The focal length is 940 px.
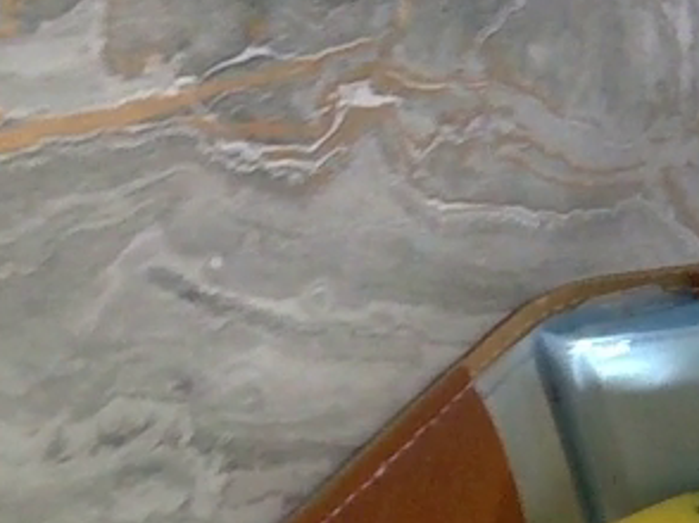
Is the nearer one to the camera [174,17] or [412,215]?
[174,17]

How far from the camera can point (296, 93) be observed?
0.118 metres

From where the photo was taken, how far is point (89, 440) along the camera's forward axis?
9.8 centimetres

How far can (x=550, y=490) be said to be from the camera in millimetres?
149

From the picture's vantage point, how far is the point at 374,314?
0.421 ft

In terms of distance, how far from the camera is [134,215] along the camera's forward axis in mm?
102

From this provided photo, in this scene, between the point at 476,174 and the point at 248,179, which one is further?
the point at 476,174

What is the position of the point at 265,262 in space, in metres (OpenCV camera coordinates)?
(-0.011, 0.000, 0.115)

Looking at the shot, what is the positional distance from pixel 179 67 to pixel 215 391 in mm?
38

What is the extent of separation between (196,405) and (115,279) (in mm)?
18

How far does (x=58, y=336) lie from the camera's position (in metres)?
0.096

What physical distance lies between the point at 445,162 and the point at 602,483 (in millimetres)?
59

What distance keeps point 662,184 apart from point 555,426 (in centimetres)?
5.5

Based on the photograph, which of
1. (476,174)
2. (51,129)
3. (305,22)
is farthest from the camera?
(476,174)

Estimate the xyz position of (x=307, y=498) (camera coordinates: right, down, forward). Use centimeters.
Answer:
(-0.5, 3.1, 12.0)

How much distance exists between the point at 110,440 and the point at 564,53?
0.099m

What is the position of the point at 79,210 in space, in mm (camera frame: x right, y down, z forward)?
(-29, -5, 98)

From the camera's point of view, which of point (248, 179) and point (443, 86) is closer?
point (248, 179)

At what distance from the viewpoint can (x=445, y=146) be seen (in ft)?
0.452

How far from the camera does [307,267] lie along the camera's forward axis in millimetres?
120

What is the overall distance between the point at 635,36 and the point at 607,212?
3.2cm

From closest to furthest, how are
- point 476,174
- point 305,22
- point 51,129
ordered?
point 51,129
point 305,22
point 476,174

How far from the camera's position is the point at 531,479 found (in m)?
0.146
